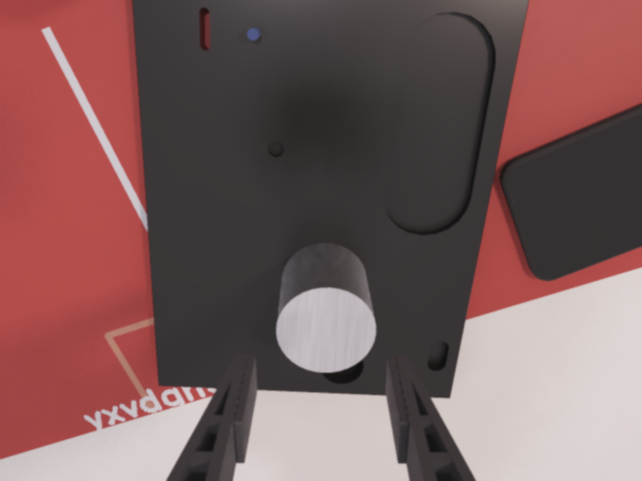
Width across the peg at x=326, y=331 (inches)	1.7
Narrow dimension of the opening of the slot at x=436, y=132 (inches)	1.6
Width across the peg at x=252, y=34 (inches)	0.2
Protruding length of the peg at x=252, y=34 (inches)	0.4
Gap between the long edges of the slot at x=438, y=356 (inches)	0.4
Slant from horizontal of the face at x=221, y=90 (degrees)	0
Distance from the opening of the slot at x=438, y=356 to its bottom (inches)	0.2
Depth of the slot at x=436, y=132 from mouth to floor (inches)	0.2
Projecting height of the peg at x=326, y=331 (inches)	1.8
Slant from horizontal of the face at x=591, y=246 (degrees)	0
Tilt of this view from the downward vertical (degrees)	24
